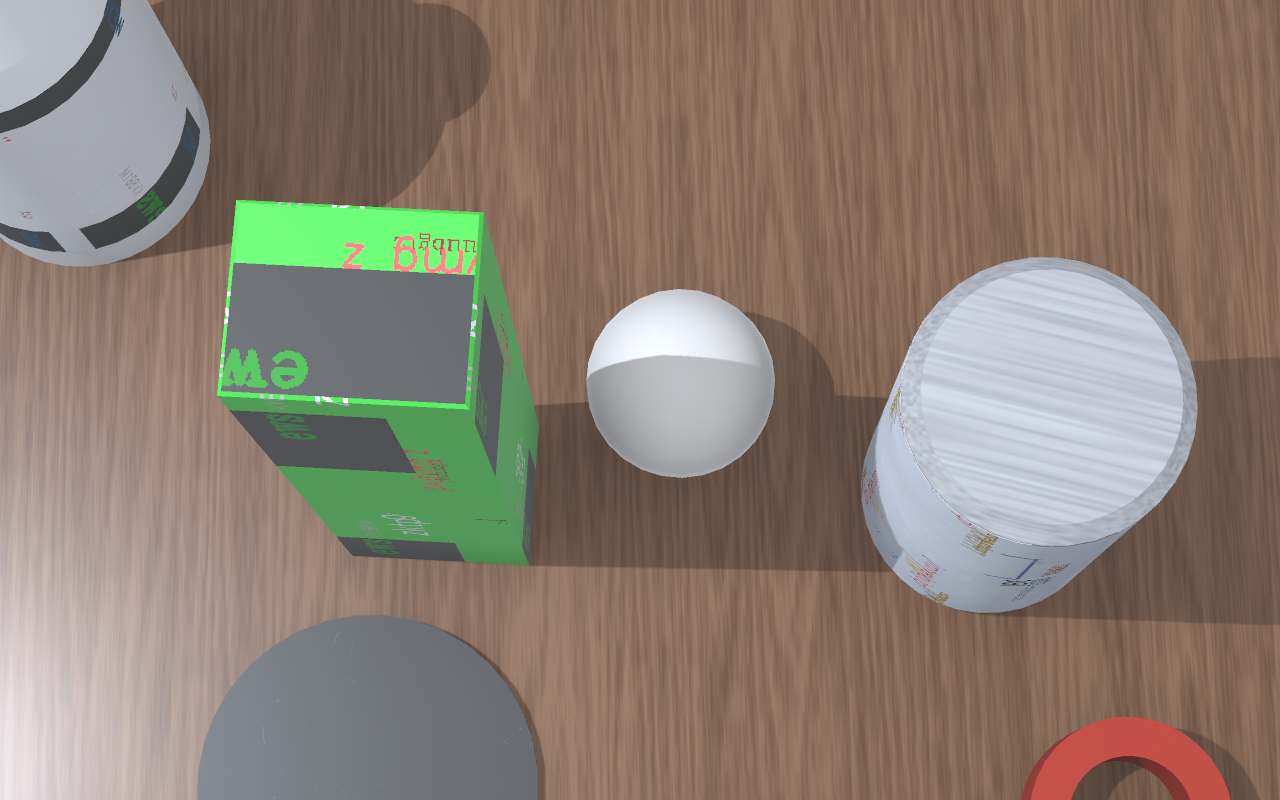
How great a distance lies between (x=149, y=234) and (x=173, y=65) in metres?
0.056

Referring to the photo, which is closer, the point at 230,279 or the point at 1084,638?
the point at 230,279

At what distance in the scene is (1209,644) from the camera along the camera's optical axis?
639mm

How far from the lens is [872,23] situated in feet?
2.224

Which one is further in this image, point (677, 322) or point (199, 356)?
point (199, 356)

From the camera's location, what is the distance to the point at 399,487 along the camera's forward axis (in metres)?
0.538

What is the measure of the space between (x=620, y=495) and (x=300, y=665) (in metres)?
0.097

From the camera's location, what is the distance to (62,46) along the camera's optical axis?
53.7cm

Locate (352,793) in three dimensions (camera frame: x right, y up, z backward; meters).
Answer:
(-0.076, -0.103, -0.629)

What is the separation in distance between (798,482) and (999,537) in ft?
0.417

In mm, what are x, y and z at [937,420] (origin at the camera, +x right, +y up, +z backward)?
(66, -5, -528)

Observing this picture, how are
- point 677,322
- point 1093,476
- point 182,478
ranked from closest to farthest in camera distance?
1. point 1093,476
2. point 677,322
3. point 182,478

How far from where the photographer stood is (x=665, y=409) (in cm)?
60.7

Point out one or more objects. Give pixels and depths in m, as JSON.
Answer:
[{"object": "box", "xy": [384, 376], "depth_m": 0.452}]

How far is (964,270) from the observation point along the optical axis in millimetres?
662

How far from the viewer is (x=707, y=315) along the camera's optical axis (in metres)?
0.614

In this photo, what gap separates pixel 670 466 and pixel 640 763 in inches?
3.18

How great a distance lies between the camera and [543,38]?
0.678 m
